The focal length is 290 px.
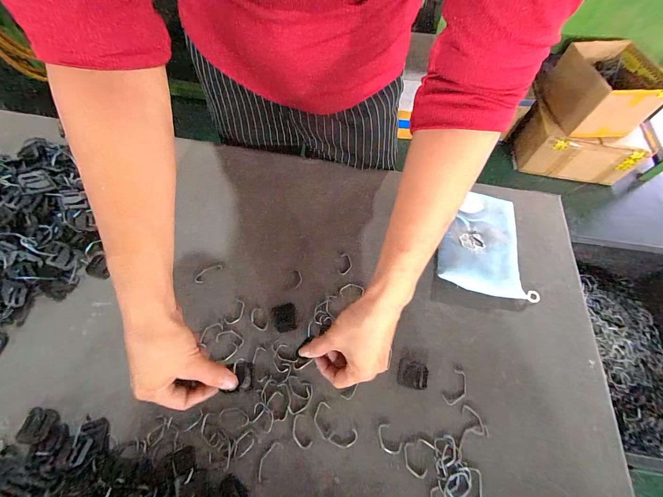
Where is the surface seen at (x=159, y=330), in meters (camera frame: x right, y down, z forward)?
(-0.143, 0.068, 0.245)

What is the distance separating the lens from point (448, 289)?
0.403 metres

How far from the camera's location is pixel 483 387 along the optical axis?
14.04 inches

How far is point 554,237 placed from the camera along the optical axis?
459mm

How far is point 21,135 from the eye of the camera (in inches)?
24.94

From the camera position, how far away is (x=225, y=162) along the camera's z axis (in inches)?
19.58

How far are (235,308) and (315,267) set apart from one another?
0.396 feet

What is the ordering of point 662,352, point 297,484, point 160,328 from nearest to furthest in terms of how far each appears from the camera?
1. point 160,328
2. point 297,484
3. point 662,352

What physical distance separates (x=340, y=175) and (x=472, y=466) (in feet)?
1.378

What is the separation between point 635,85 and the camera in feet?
3.548

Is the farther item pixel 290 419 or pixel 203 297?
pixel 203 297

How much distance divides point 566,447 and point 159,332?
44.2 centimetres

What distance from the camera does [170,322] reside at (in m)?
0.252

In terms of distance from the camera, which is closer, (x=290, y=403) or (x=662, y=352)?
(x=290, y=403)

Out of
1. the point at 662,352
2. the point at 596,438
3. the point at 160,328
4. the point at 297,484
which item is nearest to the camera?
the point at 160,328

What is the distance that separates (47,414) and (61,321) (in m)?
0.104

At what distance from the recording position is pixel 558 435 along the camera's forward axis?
33.5 centimetres

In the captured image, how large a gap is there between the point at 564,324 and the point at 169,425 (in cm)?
50.5

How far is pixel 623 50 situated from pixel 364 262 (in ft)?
5.046

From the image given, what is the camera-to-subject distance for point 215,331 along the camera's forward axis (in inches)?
14.59

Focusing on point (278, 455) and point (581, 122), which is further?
point (581, 122)

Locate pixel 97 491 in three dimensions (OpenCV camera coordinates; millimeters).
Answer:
(-219, 227, 275)

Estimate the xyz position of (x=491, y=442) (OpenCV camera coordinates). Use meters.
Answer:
(0.179, 0.216, 0.329)
